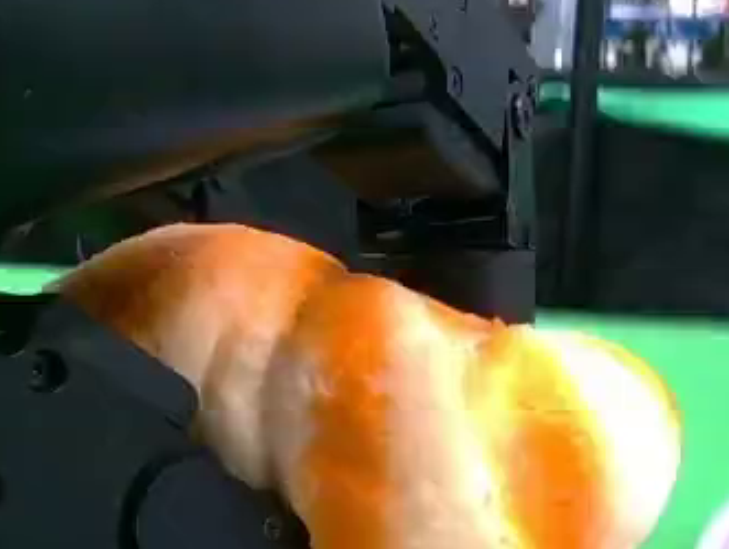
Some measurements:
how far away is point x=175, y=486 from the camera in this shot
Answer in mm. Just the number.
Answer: 93
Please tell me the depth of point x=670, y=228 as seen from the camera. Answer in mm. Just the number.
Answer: 782
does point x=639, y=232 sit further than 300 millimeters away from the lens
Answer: Yes
